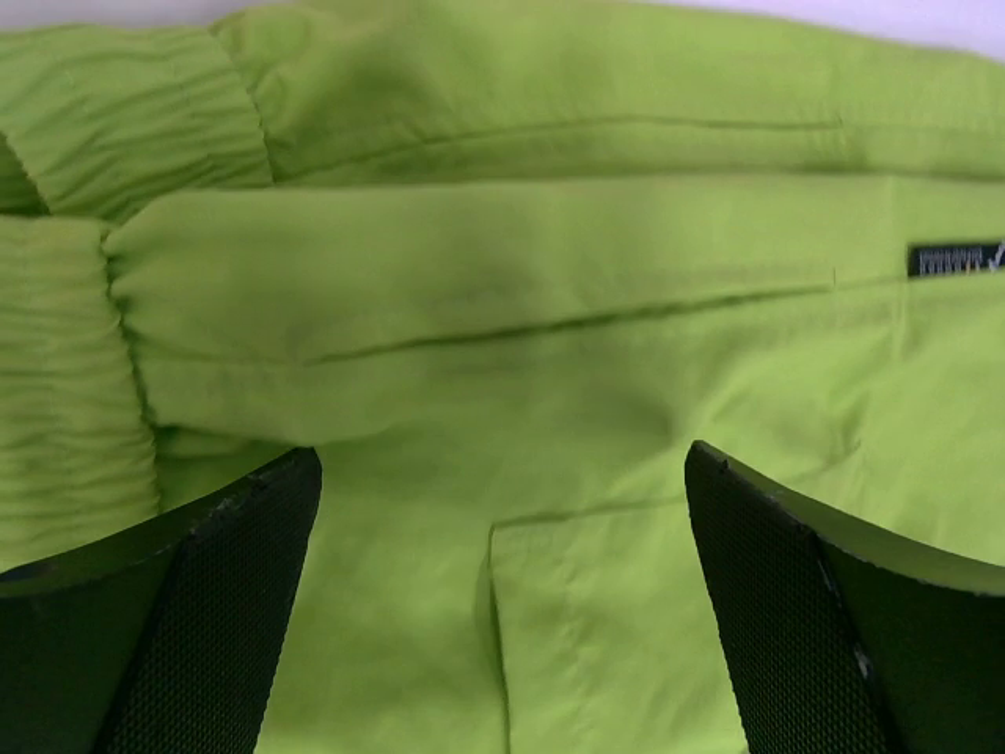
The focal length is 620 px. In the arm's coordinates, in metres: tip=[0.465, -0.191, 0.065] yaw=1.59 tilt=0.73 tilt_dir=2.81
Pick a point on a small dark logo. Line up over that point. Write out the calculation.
Small dark logo: at (953, 259)
Going straight down, the gripper lands at: (496, 432)
Error right in the image: about 0.181 m
Error up in the image: about 0.040 m
Image right, in the arm's axes = (cos(yaw), sin(yaw)) = (cos(1.59), sin(1.59)) = (-0.019, 1.000)
Image up, in the arm's axes = (-sin(yaw), cos(yaw)) = (-1.000, -0.019)
Move = error right * image right + error up * image up = 0.181 * (-0.019, 1.000) + 0.040 * (-1.000, -0.019) = (-0.043, 0.180) m
Goal = tip + move = (0.465, -0.191) + (-0.043, 0.180) = (0.422, -0.011) m
Length of the move = sqrt((-0.043)^2 + 0.180^2) = 0.185 m
Already lined up (within 0.02 m)? 0.185 >= 0.02, so no
